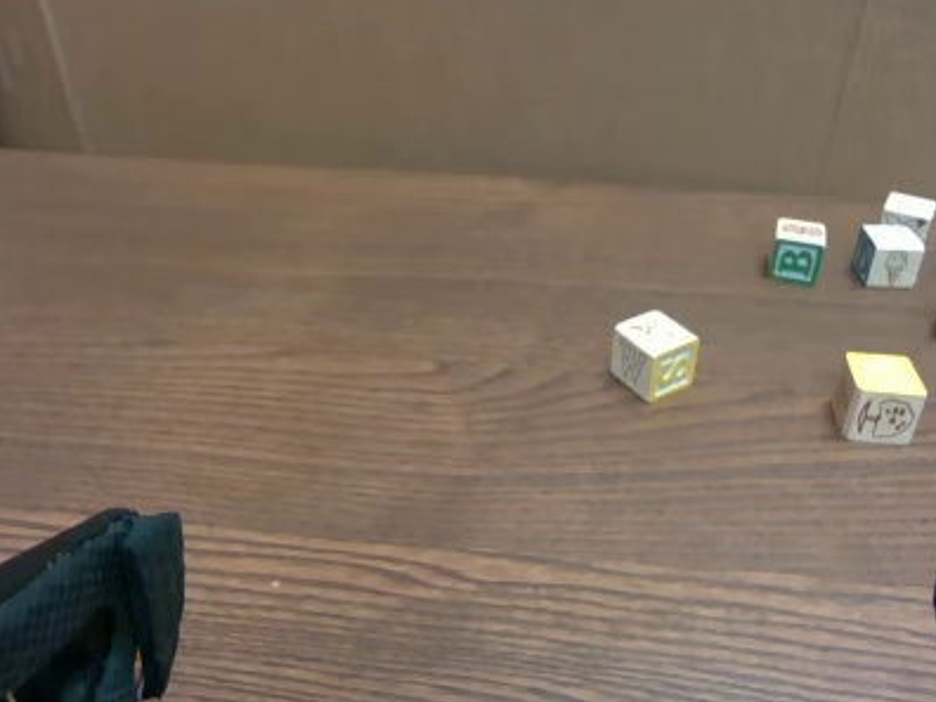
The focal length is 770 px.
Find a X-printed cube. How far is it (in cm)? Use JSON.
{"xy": [797, 235], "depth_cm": 47.9}
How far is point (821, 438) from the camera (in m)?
0.36
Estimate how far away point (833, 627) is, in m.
0.28
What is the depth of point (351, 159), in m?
0.66
